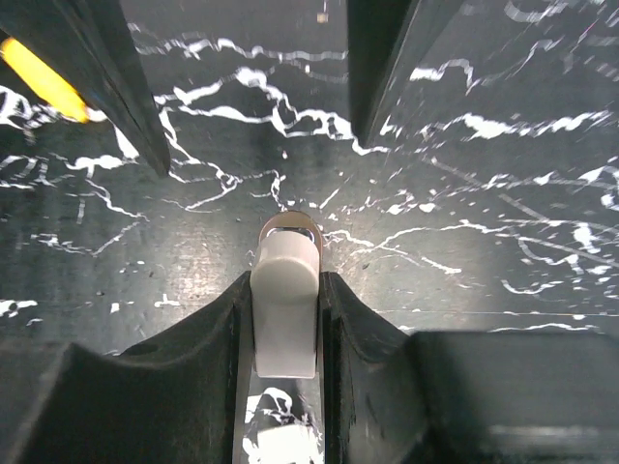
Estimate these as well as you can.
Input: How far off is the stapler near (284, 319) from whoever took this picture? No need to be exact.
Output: 13 cm, roughly.
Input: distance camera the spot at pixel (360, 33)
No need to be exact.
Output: It's 14 cm away.
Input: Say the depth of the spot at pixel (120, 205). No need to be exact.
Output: The depth is 25 cm.
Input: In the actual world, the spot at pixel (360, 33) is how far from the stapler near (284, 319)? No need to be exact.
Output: 10 cm
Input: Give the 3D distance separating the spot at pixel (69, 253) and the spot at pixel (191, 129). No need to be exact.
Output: About 12 cm.
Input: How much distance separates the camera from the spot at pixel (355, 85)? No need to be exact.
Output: Depth: 15 cm.
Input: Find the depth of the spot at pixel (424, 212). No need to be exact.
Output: The depth is 26 cm.
